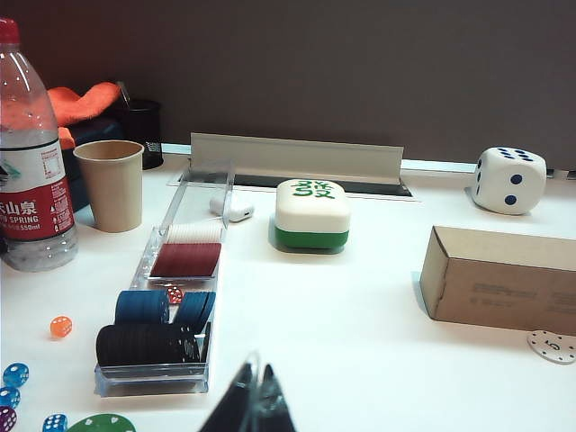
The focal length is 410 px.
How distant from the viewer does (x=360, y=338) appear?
0.35m

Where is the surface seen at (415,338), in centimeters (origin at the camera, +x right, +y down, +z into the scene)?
(10.4, 10.6, 35.6)

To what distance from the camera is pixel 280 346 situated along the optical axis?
336 millimetres

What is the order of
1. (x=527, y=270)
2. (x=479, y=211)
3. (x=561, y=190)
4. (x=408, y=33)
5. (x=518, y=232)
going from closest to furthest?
1. (x=527, y=270)
2. (x=518, y=232)
3. (x=479, y=211)
4. (x=408, y=33)
5. (x=561, y=190)

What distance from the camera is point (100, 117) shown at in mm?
599

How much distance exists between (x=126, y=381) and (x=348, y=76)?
1.883ft

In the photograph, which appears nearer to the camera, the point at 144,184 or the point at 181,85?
the point at 144,184

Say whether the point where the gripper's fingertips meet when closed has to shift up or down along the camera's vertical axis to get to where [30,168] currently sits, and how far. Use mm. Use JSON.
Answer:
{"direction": "up", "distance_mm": 80}

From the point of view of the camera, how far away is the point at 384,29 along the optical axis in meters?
0.65

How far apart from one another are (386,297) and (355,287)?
0.03m

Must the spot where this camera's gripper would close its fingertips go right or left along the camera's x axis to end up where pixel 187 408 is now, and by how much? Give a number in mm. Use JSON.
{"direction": "left", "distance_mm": 64}

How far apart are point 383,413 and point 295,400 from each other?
62mm

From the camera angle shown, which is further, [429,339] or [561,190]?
[561,190]

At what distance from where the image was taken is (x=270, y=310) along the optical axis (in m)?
0.38

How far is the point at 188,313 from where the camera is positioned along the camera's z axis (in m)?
0.31

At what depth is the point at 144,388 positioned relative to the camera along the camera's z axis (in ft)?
0.94

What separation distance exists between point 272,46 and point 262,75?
0.157 feet

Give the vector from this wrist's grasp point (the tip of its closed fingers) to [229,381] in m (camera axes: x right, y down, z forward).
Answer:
(-0.039, 0.083, 0.207)

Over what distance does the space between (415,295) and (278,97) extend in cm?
43.5

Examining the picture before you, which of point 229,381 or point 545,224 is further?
point 545,224

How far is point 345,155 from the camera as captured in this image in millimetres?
709

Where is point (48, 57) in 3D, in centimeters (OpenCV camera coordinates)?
(-40.6, -26.3, 67.3)

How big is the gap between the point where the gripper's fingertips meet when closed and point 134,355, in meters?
0.21

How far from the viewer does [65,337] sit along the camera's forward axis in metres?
0.33

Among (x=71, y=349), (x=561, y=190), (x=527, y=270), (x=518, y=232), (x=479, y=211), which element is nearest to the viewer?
(x=71, y=349)

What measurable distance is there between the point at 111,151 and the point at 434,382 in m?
0.42

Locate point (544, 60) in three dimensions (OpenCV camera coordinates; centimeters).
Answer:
(40.9, -25.7, 67.4)
